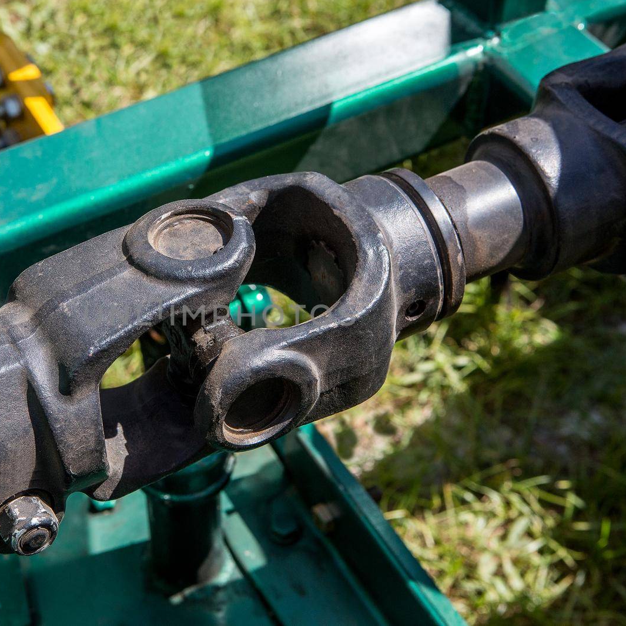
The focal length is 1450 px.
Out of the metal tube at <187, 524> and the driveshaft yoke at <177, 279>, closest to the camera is the driveshaft yoke.
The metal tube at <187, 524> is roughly 1.8 inches across.
